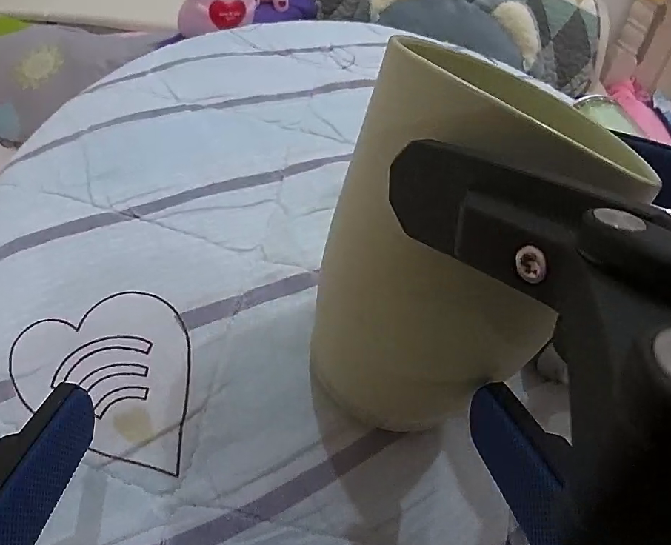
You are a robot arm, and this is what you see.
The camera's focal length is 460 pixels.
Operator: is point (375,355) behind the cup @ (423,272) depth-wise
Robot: yes
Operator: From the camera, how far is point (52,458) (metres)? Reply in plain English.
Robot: In this image, the depth of point (52,458) is roughly 0.078 m.
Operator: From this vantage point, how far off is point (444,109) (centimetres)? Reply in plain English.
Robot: The depth of point (444,109) is 7.9 cm.
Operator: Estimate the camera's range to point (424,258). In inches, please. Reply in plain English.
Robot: Looking through the camera, point (424,258) is about 3.7 in away.
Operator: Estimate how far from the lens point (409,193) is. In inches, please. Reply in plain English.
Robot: The range from the camera to point (409,193) is 3.2 in.
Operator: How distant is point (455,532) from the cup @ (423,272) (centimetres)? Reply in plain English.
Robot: The 3D distance between the cup @ (423,272) and point (455,532) comes to 9.0 cm.
